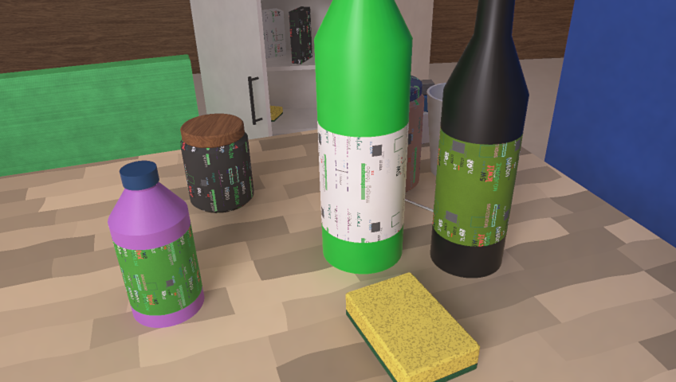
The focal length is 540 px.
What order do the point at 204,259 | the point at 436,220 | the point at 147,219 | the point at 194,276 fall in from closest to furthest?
the point at 147,219
the point at 194,276
the point at 436,220
the point at 204,259

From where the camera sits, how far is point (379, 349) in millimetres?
449

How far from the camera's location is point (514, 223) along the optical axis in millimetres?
636

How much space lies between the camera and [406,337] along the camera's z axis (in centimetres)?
44.4

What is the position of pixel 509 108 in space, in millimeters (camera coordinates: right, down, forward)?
(147, -71, 461)

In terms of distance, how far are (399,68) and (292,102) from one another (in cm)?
180.4

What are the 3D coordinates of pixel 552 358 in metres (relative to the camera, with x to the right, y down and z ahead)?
(0.181, 0.142, 0.456)

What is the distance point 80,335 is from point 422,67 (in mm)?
1636

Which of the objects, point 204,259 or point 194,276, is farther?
point 204,259

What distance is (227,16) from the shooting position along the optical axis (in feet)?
5.39

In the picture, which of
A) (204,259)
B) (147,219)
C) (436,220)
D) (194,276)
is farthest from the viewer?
(204,259)

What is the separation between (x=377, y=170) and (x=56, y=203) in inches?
17.68

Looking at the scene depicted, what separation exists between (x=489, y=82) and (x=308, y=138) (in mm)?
442

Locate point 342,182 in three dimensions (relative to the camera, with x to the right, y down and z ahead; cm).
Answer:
(0.4, -0.8, 51.1)

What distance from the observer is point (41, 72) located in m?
1.82

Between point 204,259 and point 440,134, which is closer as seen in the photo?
point 440,134

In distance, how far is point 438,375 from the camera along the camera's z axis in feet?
1.40

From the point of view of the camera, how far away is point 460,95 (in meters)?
0.47

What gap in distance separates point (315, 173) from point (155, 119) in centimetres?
140.9

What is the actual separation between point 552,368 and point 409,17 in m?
1.48

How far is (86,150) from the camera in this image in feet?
6.43

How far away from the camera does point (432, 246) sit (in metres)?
0.57

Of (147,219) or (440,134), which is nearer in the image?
(147,219)
